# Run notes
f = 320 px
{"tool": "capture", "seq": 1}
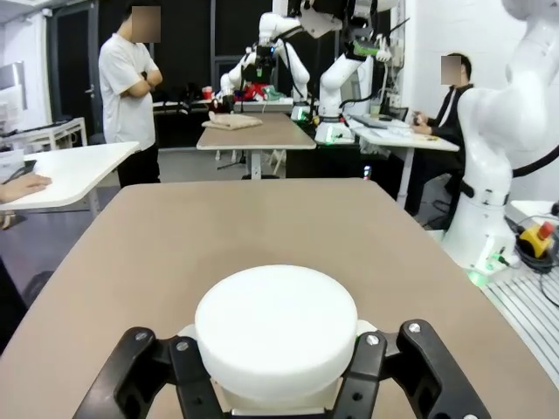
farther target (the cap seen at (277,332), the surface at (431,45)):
the surface at (431,45)
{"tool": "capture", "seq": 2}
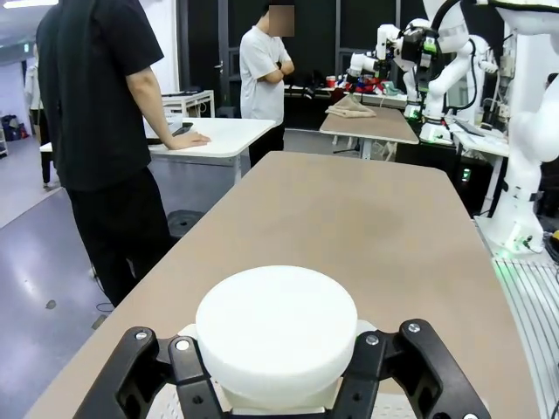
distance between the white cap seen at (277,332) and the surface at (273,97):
217.4 centimeters
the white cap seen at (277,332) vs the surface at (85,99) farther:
the surface at (85,99)
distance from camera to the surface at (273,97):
209.0 centimeters
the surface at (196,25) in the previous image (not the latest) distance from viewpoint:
374.9 centimeters
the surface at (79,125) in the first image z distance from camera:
332.5 centimeters
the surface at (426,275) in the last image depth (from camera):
48.3 centimeters
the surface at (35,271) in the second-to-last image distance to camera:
176.5 centimeters
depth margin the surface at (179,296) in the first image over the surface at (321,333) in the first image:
27.0 centimeters
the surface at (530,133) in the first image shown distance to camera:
42.3 centimeters
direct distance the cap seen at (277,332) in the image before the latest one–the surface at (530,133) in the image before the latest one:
59.0 centimeters
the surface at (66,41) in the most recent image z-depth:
70.1 centimeters
